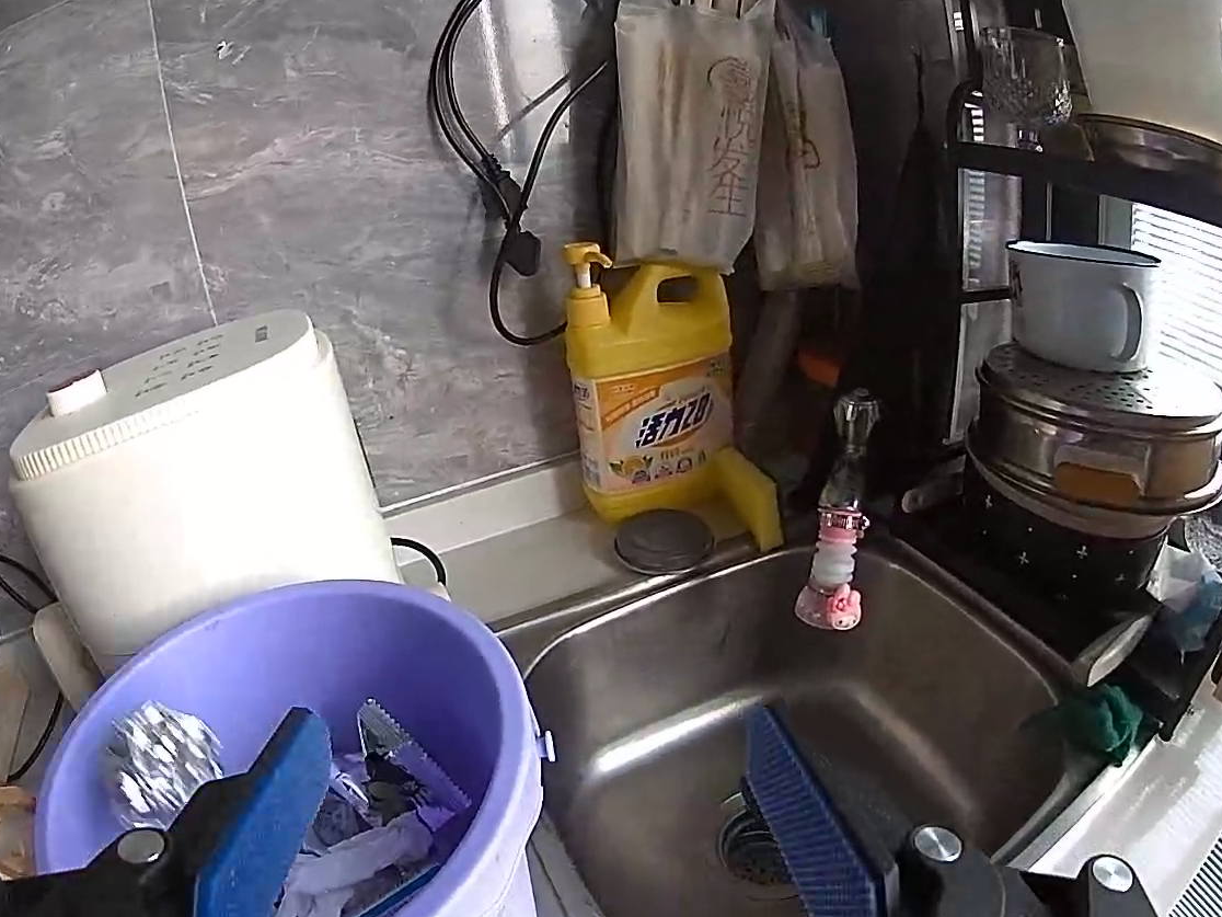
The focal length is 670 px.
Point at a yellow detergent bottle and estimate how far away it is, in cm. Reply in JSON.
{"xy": [647, 360], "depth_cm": 51.1}
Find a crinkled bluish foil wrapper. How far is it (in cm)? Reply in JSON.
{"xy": [161, 756], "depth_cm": 22.8}
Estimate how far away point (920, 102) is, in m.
0.411
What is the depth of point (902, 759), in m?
0.484
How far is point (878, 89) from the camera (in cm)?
43.4
